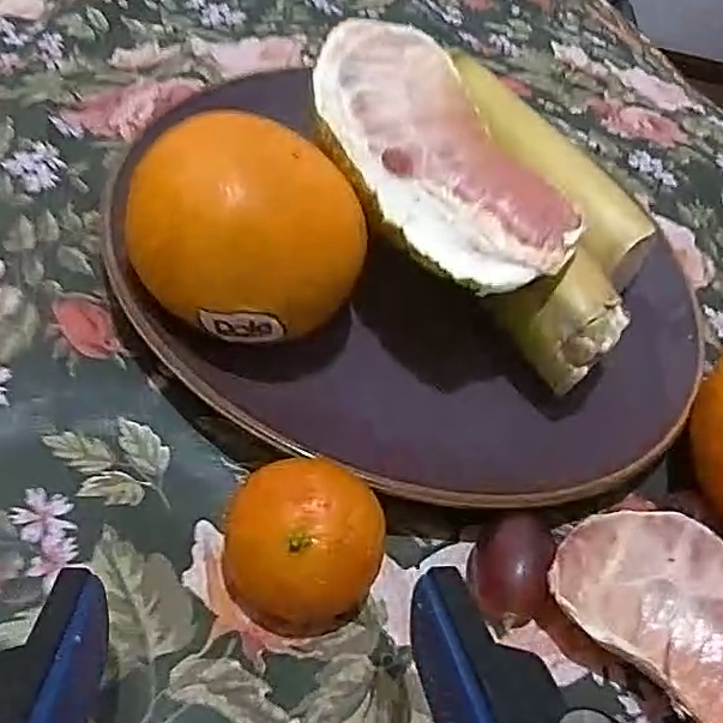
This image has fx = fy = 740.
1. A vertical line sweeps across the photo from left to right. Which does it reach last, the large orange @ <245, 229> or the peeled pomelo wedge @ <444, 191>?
The peeled pomelo wedge
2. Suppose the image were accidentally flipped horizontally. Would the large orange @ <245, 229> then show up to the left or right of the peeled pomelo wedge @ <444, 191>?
Right
